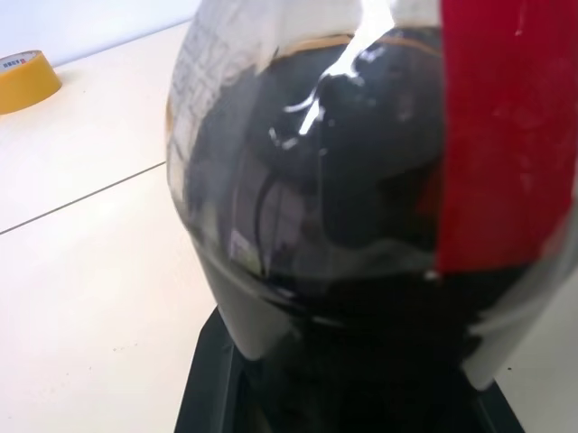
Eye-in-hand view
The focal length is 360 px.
From where the camera stands, is the spot at pixel (553, 317) or the spot at pixel (126, 52) closer? spot at pixel (553, 317)
I want to know how far the spot at pixel (87, 100) is from the spot at pixel (46, 414). Answer in meters. Number only. 0.332
Which sits in front relative to the camera, the spot at pixel (198, 393) or the spot at pixel (45, 117)? spot at pixel (198, 393)
What's the camera depth reading for the spot at pixel (153, 341) in meters? Number only. 0.142
Need depth of the spot at pixel (46, 414) from the camera. Answer in meters. Number only. 0.127
What distance is the spot at pixel (87, 100) from the camera at in meters? Number only. 0.368
